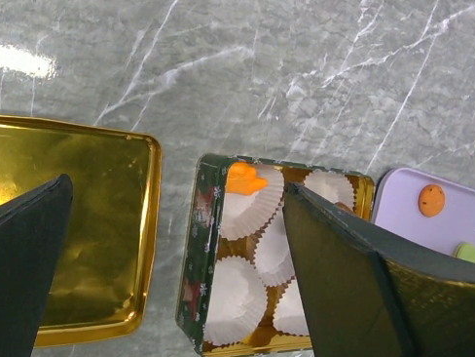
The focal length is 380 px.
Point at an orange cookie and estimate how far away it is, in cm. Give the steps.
Location: (431, 201)
Edge pixels: (432, 184), (432, 216)
Span in the image = 216 - 184 = 32 px
True span ~ 4.0 cm
Depth = focal length * true span / span in the image = 380 * 4.0 / 32 = 47.5 cm
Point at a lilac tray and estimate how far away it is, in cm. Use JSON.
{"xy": [470, 218], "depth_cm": 52.0}
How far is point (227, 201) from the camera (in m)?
0.346
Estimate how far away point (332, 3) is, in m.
0.409
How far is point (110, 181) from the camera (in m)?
0.323
